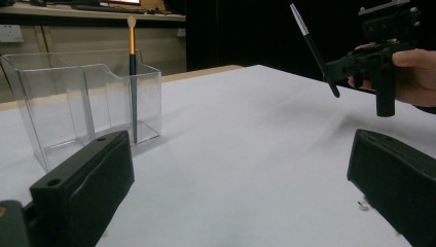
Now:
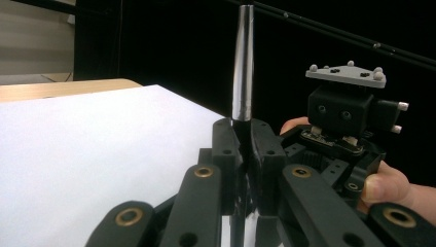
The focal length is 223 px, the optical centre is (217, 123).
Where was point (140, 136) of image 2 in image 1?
[259, 92]
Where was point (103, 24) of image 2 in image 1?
[205, 29]
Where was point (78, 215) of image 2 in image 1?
[241, 121]
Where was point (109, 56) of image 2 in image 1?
[211, 55]
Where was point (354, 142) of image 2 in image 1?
moved
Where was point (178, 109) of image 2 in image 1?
[280, 77]
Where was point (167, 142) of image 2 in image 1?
[278, 95]
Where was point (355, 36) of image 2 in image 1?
out of view
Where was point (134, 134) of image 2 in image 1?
[255, 91]
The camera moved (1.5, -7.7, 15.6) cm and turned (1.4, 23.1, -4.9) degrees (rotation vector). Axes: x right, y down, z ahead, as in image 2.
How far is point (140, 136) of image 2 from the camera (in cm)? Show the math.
In image 1: (259, 92)
Lens distortion: small
Without the rotation = (259, 92) rotated by (-1.4, -23.1, 4.9) degrees = (170, 97)
Shift in y = 97 - 136 = -39 px
Pixels from centre = 97 - 123 = -26 px
Depth = (focal length * move down - pixels from centre * move ahead) / shift = (223 * (-7.7) - (-26) * 15.6) / (-39) = (-1717.1 - (-405.6)) / (-39) = -1311.5 / (-39) = 33.6 cm
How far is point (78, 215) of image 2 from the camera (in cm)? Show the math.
In image 1: (241, 121)
Lens distortion: small
Without the rotation = (241, 121) rotated by (-1.4, -23.1, 4.9) degrees = (149, 125)
Shift in y = 125 - 215 = -90 px
Pixels from centre = 125 - 123 = 2 px
Depth = (focal length * move down - pixels from centre * move ahead) / shift = (223 * (-7.7) - 2 * 15.6) / (-90) = (-1717.1 - 31.2) / (-90) = -1748.3 / (-90) = 19.4 cm
